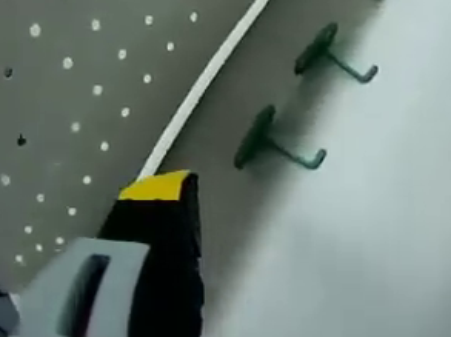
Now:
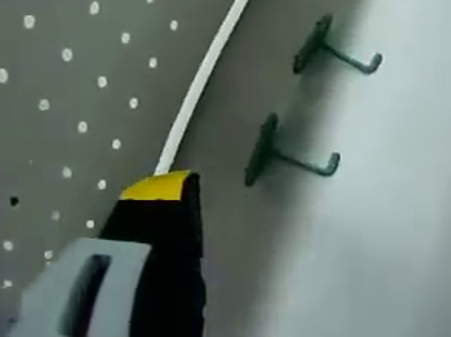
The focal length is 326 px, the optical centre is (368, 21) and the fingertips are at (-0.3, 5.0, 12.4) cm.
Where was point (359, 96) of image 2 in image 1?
[353, 102]
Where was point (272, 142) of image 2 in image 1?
[266, 132]
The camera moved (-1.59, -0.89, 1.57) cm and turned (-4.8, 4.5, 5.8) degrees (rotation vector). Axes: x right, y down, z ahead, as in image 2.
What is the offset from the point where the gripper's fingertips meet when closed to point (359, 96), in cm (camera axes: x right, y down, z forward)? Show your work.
In image 1: (353, 102)
Lens distortion: small
Corrected for the turn = (353, 102) rotated by (4.8, -4.5, -5.8) degrees = (335, 76)
Parallax in x = 335 - 359 = -24 px
Pixels from centre = 335 - 368 = -33 px
Depth = (focal length * move right - pixels from centre * move ahead) / parallax = (326 * (-1.59) - (-33) * 1.57) / (-24) = (-518.34 - (-51.81)) / (-24) = -466.53 / (-24) = 19.4 cm
Right of the camera = (x - centre x) * depth / focal length = (359 - 368) * 19.4 / 326 = -0.5 cm
Down from the camera = (y - centre y) * depth / focal length = (96 - 21) * 19.4 / 326 = 4.5 cm
From the fingertips = (right, down, depth) - fingertips = (-0.5, 4.5, 19.4) - (-0.3, 5.0, 12.4) = (-0.2, -0.5, 7.0) cm
Would the fingertips close on that exact spot? no
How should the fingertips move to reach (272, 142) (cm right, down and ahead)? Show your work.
In image 1: (266, 132)
Lens distortion: noticeable, but triangulation still works here
Corrected for the turn = (266, 132) rotated by (4.8, -4.5, -5.8) degrees = (251, 116)
Parallax in y = 116 - 142 = -26 px
Pixels from centre = 116 - 21 = 95 px
Depth = (focal length * move down - pixels from centre * move ahead) / parallax = (326 * (-0.89) - 95 * 1.57) / (-26) = (-290.14 - 149.15) / (-26) = -439.29 / (-26) = 16.9 cm
Right of the camera ~ -5.4 cm
Down from the camera ~ 6.8 cm
From the fingertips = (right, down, depth) - fingertips = (-5.4, 6.8, 16.9) - (-0.3, 5.0, 12.4) = (-5.1, 1.8, 4.5) cm
Would the fingertips close on that exact spot? no
